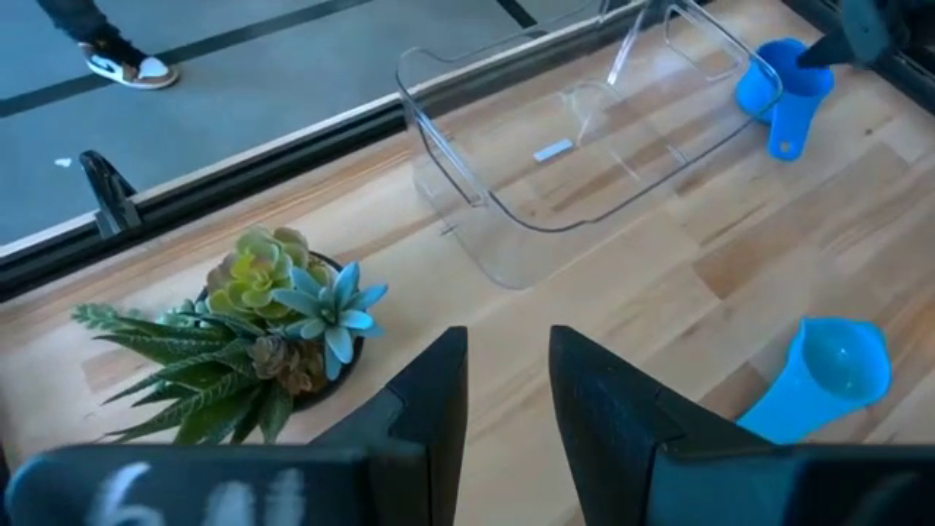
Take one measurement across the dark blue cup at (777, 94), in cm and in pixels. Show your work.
Real size ≈ 7.3 cm
Endpoints: (743, 79), (815, 111)
Size in the image = √((815 − 743)² + (111 − 79)²) = 79 px
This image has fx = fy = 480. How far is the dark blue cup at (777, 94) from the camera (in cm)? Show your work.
Distance = focal length × real size ÷ size in the image = 480 × 7.3 ÷ 79 = 44.4 cm
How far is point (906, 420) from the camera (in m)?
0.349
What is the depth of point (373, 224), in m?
0.379
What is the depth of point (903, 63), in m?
0.518
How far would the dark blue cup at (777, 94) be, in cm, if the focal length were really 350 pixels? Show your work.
Distance = focal length × real size ÷ size in the image = 350 × 7.3 ÷ 79 = 32.3 cm
